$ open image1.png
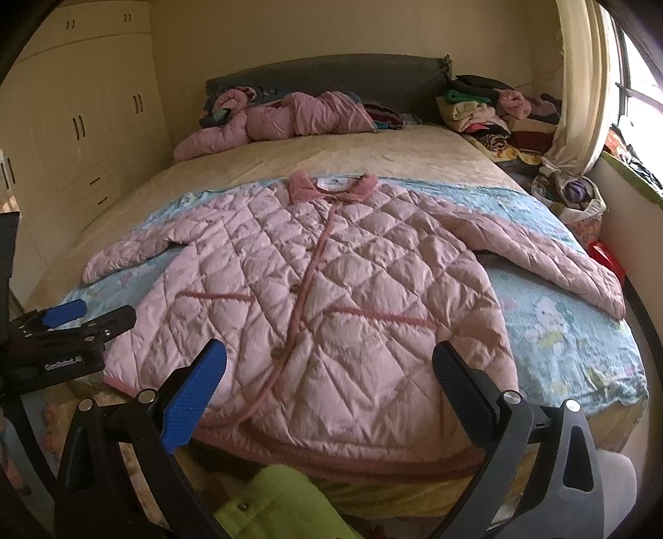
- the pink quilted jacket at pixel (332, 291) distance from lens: 32.8 cm.
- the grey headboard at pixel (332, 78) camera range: 162.8 cm.
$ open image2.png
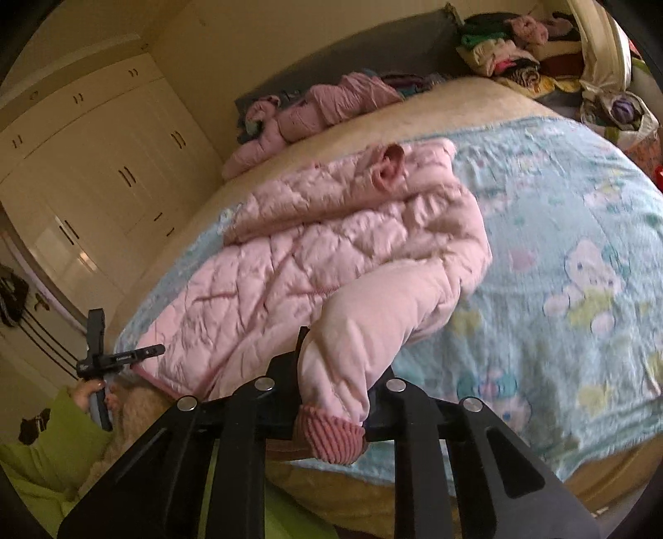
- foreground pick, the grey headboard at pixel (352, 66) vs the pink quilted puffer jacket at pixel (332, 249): The pink quilted puffer jacket.
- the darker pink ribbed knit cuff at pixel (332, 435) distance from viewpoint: 6.2 cm.
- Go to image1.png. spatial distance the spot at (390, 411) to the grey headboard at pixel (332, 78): 221.2 cm.
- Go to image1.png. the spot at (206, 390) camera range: 8.9 cm.
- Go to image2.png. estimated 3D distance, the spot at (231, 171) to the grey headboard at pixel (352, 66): 126.5 cm.
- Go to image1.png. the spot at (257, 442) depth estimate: 20.2 cm.
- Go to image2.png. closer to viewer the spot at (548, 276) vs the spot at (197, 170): The spot at (548, 276).
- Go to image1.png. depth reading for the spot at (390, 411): 19.9 cm.
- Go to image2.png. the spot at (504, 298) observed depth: 19.9 cm.
